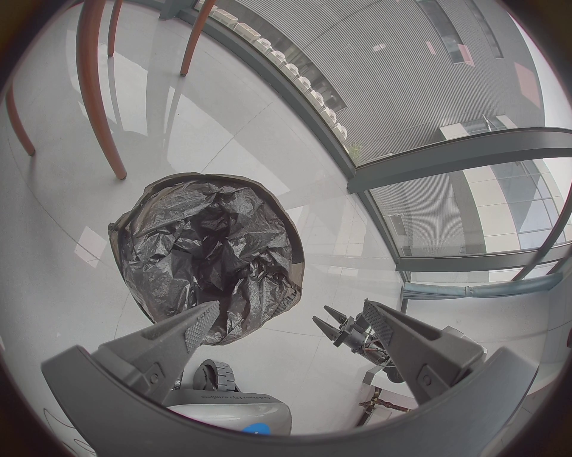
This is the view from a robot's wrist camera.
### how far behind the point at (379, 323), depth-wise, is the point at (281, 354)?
420mm

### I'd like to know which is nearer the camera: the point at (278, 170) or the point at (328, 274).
The point at (278, 170)

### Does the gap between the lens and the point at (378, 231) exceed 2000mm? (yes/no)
No

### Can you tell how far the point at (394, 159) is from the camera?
744mm

